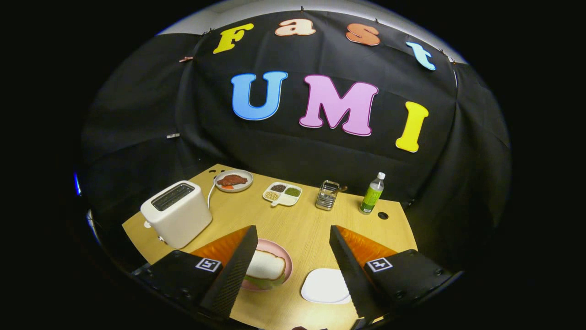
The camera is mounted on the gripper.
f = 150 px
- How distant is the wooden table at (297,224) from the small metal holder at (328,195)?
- 19 centimeters.
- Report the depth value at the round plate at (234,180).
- 72 centimeters.
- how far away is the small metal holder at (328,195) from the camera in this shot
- 61 centimeters.
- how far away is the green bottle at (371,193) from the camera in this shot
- 53 centimeters.
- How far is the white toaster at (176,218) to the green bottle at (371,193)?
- 67 centimeters.
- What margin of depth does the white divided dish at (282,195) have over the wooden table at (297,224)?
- 15 centimeters.
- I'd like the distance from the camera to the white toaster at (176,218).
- 29 centimeters.
